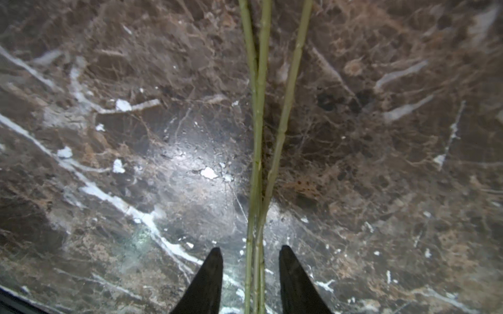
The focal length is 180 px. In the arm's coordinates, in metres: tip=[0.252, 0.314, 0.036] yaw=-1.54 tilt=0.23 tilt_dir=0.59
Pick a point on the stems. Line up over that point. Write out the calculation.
Stems: pixel (258, 108)
Where the gripper would land: (256, 225)
Error right in the picture ~ 0.001 m
Error up in the picture ~ 0.071 m
Picture right, in the arm's axes = (cos(yaw), sin(yaw)) = (cos(-1.54), sin(-1.54)) = (0.031, -1.000)
Picture up, in the arm's axes = (-sin(yaw), cos(yaw)) = (1.000, 0.031)
Move = error right * picture right + error up * picture up = 0.001 * (0.031, -1.000) + 0.071 * (1.000, 0.031) = (0.071, 0.001) m
Goal = tip + move = (0.252, 0.314) + (0.071, 0.001) = (0.323, 0.315) m
Length of the move = sqrt(0.071**2 + 0.001**2) = 0.071 m
Already lined up (within 0.02 m)? 0.071 >= 0.02, so no
